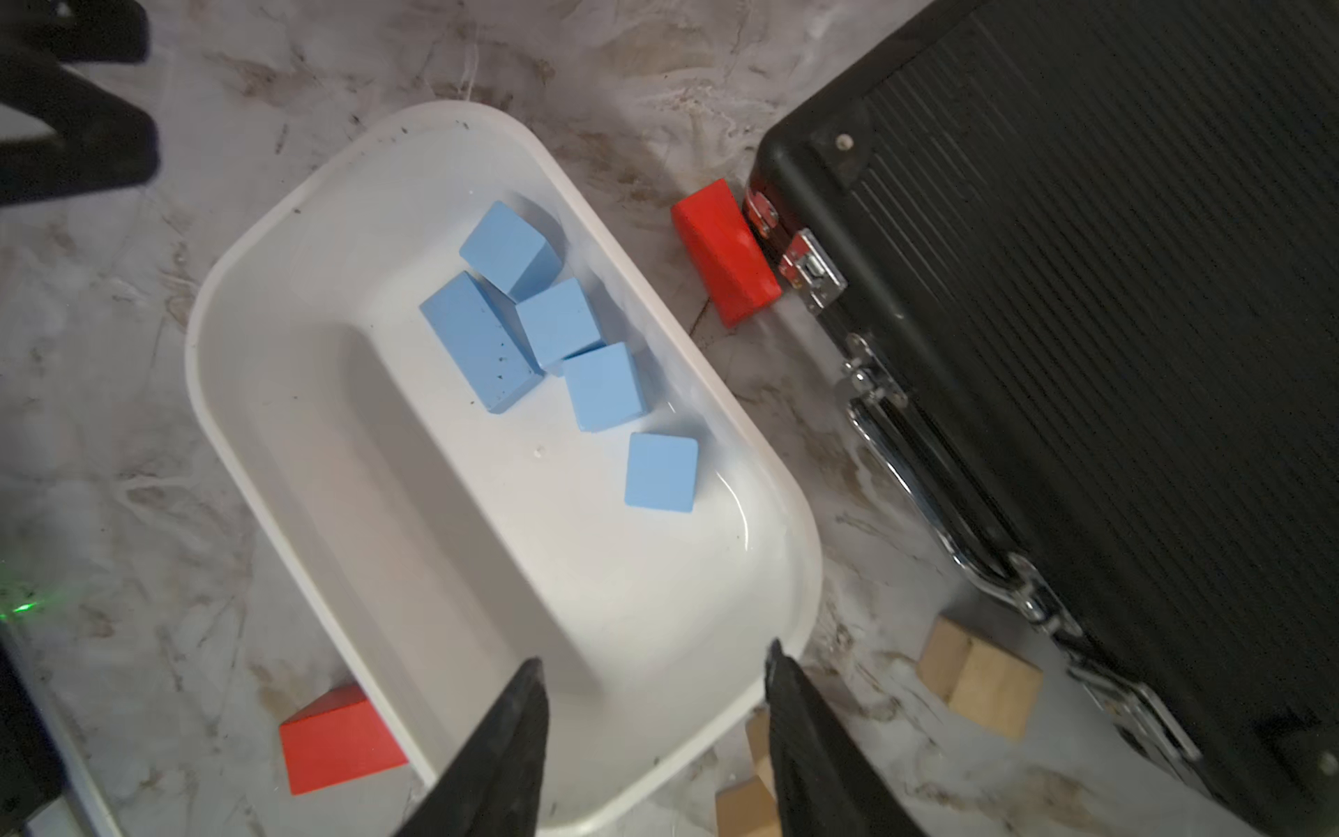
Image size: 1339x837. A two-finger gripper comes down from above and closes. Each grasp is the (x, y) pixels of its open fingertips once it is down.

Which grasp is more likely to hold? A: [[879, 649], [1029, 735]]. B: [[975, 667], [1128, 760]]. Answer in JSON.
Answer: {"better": "A", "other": "finger_hits_object"}

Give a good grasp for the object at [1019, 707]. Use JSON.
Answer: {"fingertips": [[881, 662], [1033, 715]]}

